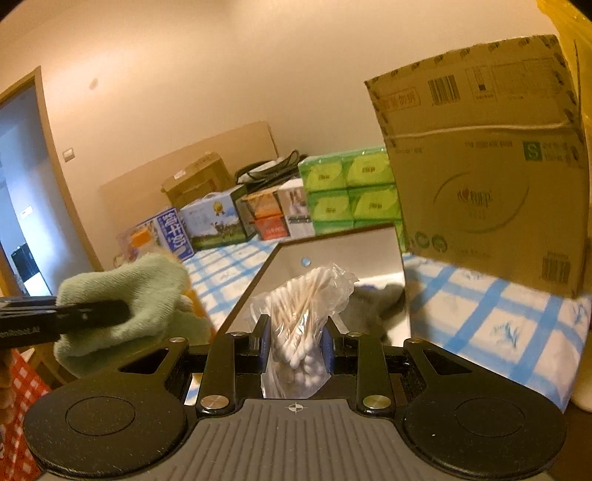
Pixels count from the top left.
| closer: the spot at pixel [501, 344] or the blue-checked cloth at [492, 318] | spot at pixel [501, 344] |
